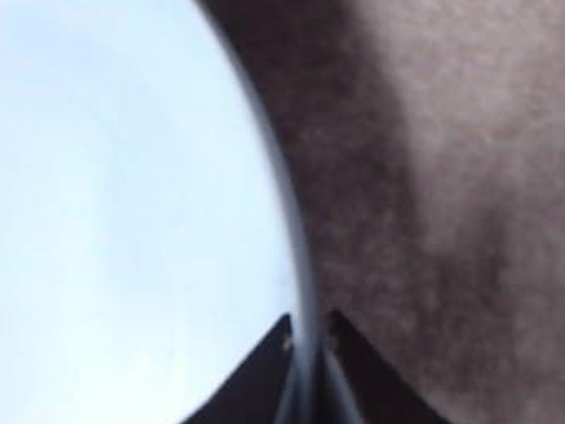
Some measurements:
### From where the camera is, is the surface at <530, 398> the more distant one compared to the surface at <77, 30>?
nope

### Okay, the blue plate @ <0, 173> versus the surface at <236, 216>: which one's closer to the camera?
the surface at <236, 216>

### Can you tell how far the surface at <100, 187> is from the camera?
16.1 centimetres

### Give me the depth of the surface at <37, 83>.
16.7 centimetres

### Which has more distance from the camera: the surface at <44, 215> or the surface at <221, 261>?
the surface at <44, 215>

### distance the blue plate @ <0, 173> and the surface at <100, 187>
2.9 centimetres

